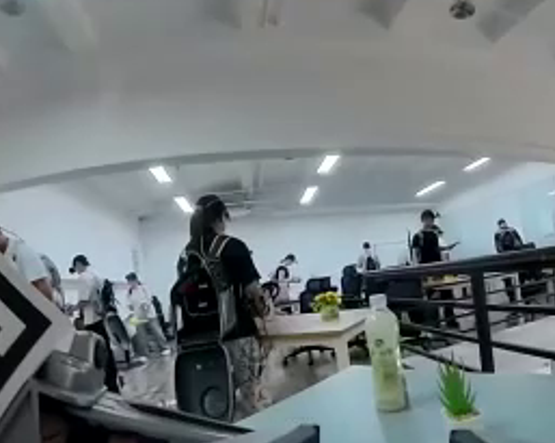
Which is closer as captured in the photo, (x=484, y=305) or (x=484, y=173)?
(x=484, y=305)

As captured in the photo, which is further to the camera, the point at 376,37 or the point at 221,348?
the point at 376,37

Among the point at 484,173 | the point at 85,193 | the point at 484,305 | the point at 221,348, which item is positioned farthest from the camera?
the point at 85,193

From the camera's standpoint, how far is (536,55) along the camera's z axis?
3426 mm

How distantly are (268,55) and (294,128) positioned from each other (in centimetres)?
81.3

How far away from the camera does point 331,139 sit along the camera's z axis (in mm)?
2926

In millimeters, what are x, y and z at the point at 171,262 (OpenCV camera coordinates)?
(-1846, 674, 5820)

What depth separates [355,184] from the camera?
17.469 ft

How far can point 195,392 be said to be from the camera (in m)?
1.587

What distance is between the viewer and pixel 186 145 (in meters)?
2.827

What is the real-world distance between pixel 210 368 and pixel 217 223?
768mm

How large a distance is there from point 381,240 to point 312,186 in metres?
1.464

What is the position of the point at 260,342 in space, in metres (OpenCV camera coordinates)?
(-0.115, 0.654, 1.751)

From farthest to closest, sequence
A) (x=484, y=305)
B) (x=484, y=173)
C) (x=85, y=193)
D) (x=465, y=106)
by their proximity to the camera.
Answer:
(x=85, y=193), (x=484, y=173), (x=465, y=106), (x=484, y=305)

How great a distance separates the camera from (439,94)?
10.368 feet

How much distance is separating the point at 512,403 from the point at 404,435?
201 mm

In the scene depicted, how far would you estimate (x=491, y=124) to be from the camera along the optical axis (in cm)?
315.0

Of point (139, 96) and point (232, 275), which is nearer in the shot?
point (232, 275)

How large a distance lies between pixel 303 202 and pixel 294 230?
484 mm

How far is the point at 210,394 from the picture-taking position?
5.164ft

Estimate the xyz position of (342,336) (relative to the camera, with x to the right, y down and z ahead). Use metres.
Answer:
(0.303, 0.567, 1.535)

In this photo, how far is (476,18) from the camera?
300.1 cm

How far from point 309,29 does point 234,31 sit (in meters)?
0.734
